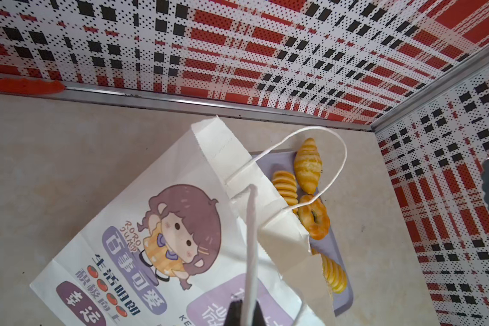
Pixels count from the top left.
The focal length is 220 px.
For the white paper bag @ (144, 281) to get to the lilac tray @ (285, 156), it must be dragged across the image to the right.
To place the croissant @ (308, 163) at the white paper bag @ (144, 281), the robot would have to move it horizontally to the left in the image.
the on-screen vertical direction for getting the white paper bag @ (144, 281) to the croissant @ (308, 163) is up
